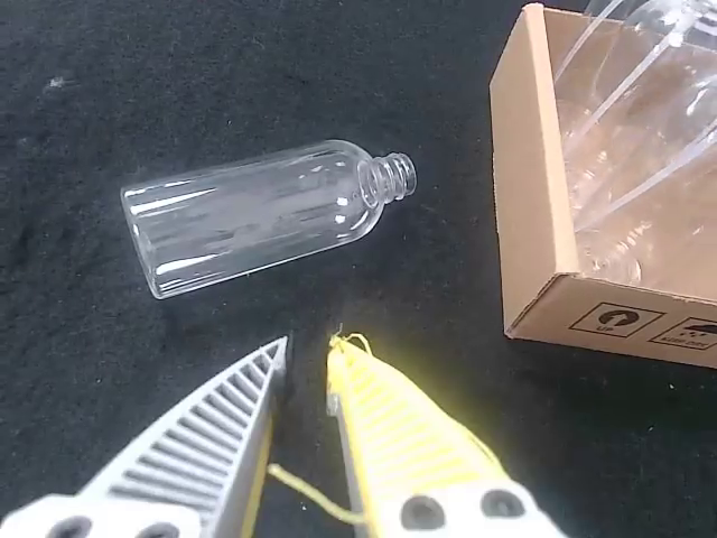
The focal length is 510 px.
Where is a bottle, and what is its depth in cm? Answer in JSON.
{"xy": [207, 226], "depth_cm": 18.4}
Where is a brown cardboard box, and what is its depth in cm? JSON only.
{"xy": [556, 305], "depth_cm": 18.1}
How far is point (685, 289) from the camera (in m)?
0.228
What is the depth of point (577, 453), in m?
0.189
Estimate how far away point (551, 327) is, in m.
0.195
